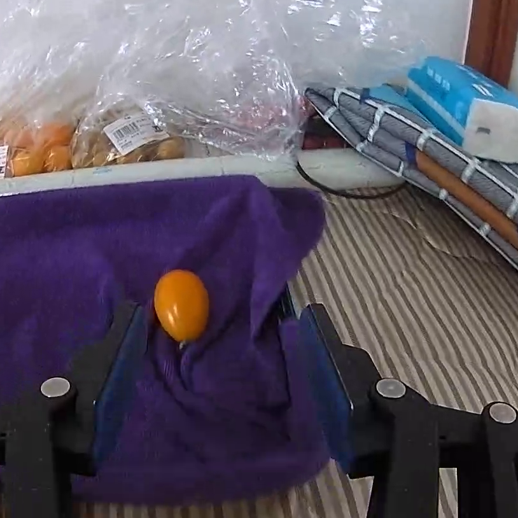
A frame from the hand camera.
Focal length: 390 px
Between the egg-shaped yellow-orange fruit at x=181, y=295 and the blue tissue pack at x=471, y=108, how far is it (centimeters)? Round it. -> I get 28 cm.
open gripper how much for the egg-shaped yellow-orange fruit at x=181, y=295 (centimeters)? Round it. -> 3 cm or so.
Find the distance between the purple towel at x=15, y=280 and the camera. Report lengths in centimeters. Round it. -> Around 25 cm.
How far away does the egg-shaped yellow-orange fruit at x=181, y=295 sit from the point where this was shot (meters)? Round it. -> Maybe 0.21 m.
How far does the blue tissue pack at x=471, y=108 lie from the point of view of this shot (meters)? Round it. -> Somewhere near 0.28 m.
